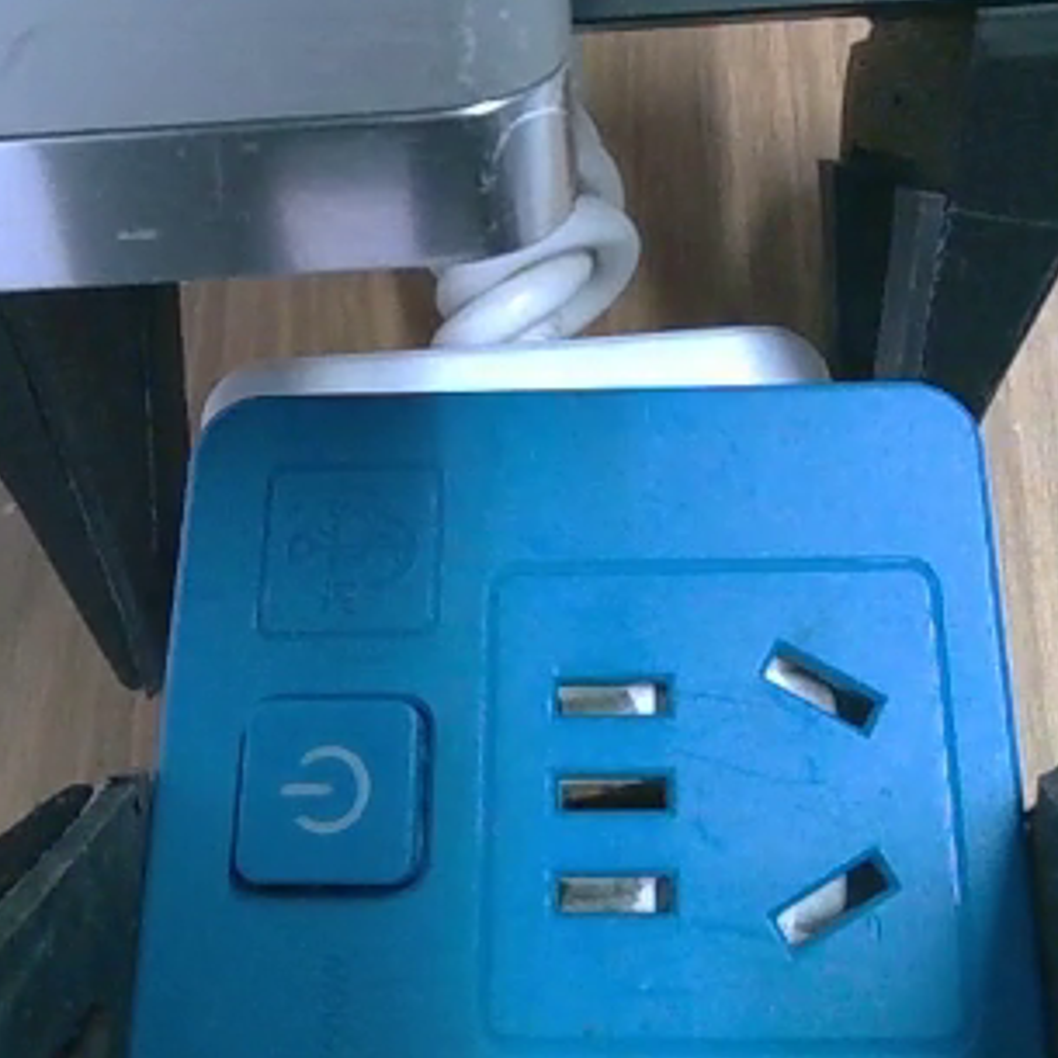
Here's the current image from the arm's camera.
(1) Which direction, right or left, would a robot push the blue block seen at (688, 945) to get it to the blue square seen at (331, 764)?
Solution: Left.
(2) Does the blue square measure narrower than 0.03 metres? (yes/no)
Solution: Yes.
